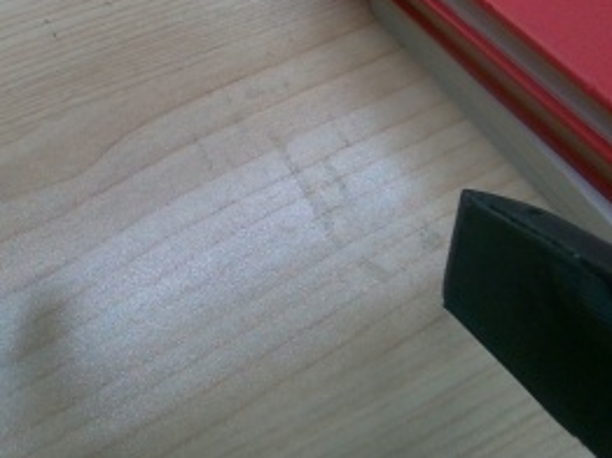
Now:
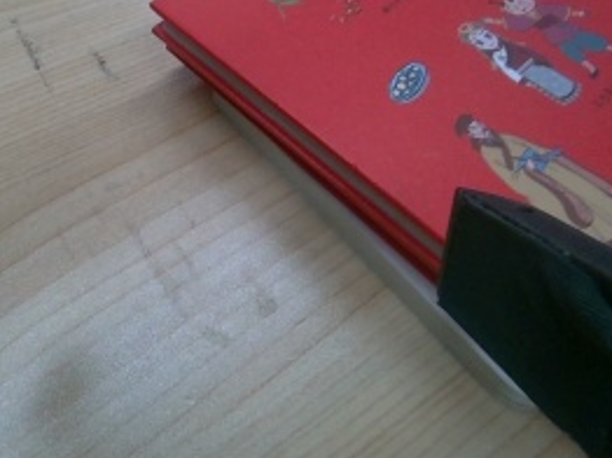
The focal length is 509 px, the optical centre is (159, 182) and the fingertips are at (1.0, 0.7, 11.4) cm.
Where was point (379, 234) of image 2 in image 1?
[584, 172]
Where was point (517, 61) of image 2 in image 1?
out of view
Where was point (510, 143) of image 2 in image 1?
out of view
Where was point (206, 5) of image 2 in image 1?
out of view
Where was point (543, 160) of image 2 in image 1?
out of view
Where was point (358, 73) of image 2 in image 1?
out of view
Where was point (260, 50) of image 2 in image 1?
out of view
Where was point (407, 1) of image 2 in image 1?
out of view
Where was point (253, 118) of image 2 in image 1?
[436, 25]
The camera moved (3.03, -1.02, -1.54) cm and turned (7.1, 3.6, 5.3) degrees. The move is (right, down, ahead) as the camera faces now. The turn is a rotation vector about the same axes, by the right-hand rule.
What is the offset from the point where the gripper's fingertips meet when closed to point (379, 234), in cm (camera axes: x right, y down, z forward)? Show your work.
In image 1: (584, 172)
Lens distortion: small
With the camera's turn undone = (584, 172) rotated by (-7.1, -3.6, -5.3) degrees = (533, 198)
Disparity in x = 533 - 379 = 154 px
Pixels from centre = 533 - 159 = 374 px
Depth = (focal length * move right - pixels from centre * move ahead) / disparity = (509 * 3.03 - 374 * (-1.54)) / 154 = (1542.27 - (-575.96)) / 154 = 2118.23 / 154 = 13.8 cm
Right of the camera = (x - centre x) * depth / focal length = (379 - 159) * 13.8 / 509 = 6.0 cm
Down from the camera = (y - centre y) * depth / focal length = (234 - 182) * 13.8 / 509 = 1.4 cm
From the fingertips = (right, down, depth) - fingertips = (6.0, 1.4, 13.8) - (1.0, 0.7, 11.4) = (5.0, 0.7, 2.4) cm
Would closing now pinch that exact spot? no
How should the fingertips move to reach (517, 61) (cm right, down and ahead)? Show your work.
In image 1: out of view, so can't triangulate
Estimated depth: about 13.6 cm
Right of the camera: about 9.7 cm
Down from the camera: about -3.3 cm
From the fingertips = (right, down, depth) - fingertips = (9.7, -3.3, 13.6) - (1.0, 0.7, 11.4) = (8.7, -4.0, 2.2) cm
Would closing now pinch that exact spot? no
